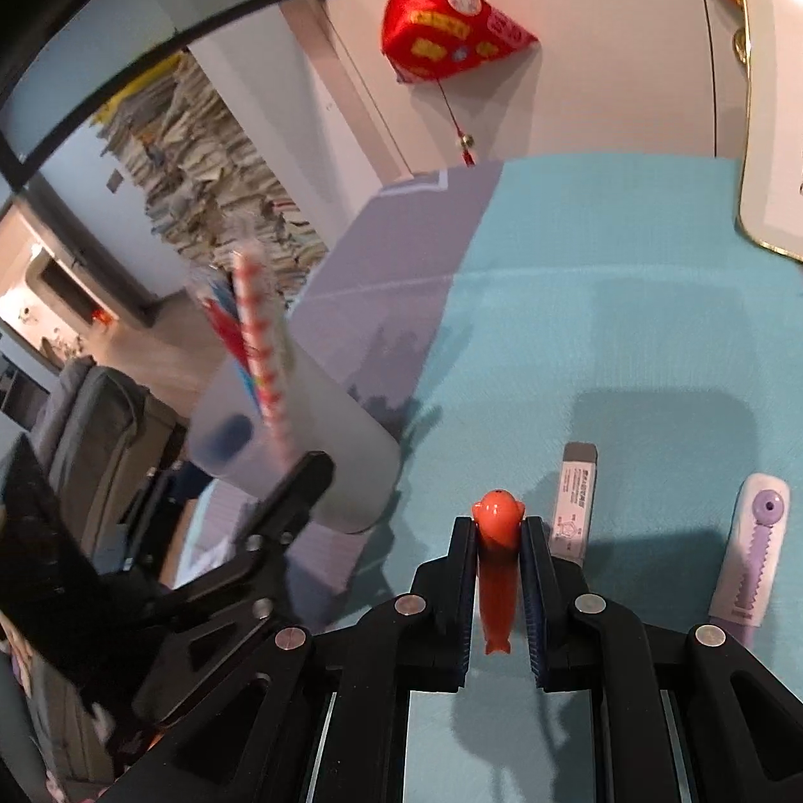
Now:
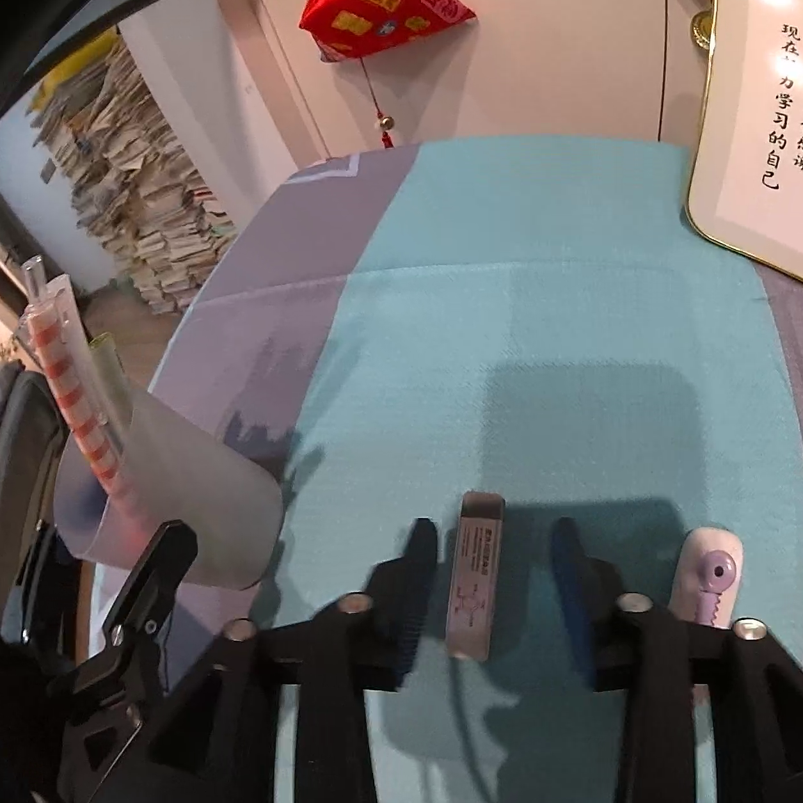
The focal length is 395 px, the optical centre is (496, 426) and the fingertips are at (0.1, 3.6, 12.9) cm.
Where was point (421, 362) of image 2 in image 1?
[523, 344]
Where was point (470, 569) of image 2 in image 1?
[570, 502]
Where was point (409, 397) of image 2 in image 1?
[514, 372]
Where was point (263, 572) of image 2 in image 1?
[377, 519]
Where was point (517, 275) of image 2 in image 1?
[598, 275]
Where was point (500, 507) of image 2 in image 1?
[594, 454]
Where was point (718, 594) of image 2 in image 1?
[770, 526]
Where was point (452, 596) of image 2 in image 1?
[554, 524]
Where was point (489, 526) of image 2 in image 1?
[586, 467]
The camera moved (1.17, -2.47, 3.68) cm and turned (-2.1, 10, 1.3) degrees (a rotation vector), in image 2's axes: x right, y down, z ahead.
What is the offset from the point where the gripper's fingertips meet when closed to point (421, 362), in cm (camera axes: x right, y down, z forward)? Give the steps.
In image 1: (523, 344)
Lens distortion: small
Without the rotation = (523, 344) rotated by (2.1, -10, -1.3) degrees = (452, 329)
Disparity in y = 329 - 362 = -33 px
Pixels from centre = 329 - 426 = -97 px
Depth = (focal length · move down - pixels from centre · move ahead) / disparity = (395 · (-2.47) - (-97) · 3.68) / (-33) = (-975.65 - (-356.96)) / (-33) = -618.69 / (-33) = 18.7 cm
Right of the camera = (x - centre x) · depth / focal length = (421 - 496) · 18.7 / 395 = -3.6 cm
Down from the camera = (y - centre y) · depth / focal length = (362 - 426) · 18.7 / 395 = -3.0 cm
From the fingertips = (right, down, depth) - fingertips = (-3.6, -3.0, 18.7) - (0.1, 3.6, 12.9) = (-3.7, -6.6, 5.8) cm
Between the fingers? no
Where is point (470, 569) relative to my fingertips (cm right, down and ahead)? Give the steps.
In image 1: (570, 502)
Lens distortion: small
Without the rotation = (570, 502) rotated by (2.1, -10, -1.3) degrees = (501, 485)
Disparity in y = 485 - 569 = -84 px
Pixels from centre = 485 - 426 = 59 px
Depth = (focal length · move down - pixels from centre · move ahead) / disparity = (395 · (-2.47) - 59 · 3.68) / (-84) = (-975.65 - 217.12) / (-84) = -1192.77 / (-84) = 14.2 cm
Right of the camera ≈ -1.0 cm
Down from the camera ≈ 5.4 cm
From the fingertips = (right, down, depth) - fingertips = (-1.0, 5.4, 14.2) - (0.1, 3.6, 12.9) = (-1.1, 1.8, 1.3) cm
Between the fingers? no
